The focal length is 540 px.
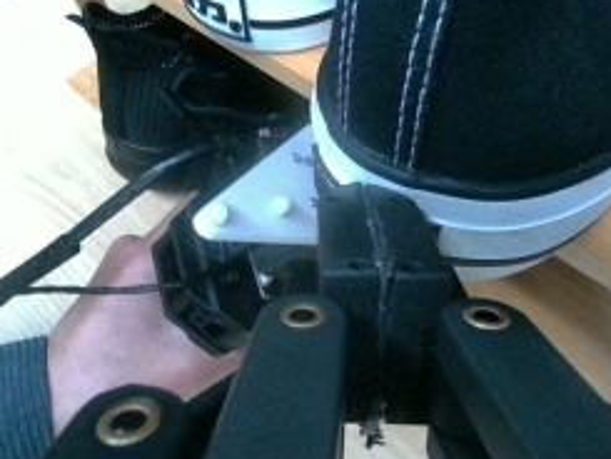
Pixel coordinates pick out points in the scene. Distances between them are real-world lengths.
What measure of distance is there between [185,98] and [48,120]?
0.777 feet

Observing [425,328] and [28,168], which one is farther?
[28,168]

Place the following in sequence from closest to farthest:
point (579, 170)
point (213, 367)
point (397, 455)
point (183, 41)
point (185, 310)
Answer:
point (579, 170)
point (185, 310)
point (213, 367)
point (397, 455)
point (183, 41)

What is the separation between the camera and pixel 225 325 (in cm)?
22.2

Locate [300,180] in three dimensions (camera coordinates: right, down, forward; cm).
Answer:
(-0.2, -1.8, 20.0)

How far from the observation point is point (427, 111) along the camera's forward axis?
108mm

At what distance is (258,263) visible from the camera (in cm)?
22.1

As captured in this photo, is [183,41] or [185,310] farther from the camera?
[183,41]

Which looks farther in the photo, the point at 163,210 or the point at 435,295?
the point at 163,210

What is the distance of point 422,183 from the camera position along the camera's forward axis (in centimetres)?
9.8

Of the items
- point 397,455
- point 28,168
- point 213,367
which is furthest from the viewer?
point 28,168

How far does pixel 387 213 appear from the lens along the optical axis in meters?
0.10

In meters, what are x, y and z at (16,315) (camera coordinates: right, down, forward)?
(-0.184, 0.054, 0.346)

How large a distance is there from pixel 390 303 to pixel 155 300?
188 mm

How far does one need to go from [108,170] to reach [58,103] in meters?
0.09

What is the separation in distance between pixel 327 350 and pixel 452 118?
6.0 cm

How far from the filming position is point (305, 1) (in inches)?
5.96

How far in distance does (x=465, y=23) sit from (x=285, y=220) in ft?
0.33

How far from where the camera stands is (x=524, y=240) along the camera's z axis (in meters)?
0.12

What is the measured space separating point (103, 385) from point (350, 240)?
19.3 cm

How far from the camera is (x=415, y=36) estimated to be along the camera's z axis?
0.10 metres

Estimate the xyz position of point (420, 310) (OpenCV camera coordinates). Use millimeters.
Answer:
(17, 12, 81)

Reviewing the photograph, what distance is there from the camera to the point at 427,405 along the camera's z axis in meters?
0.08
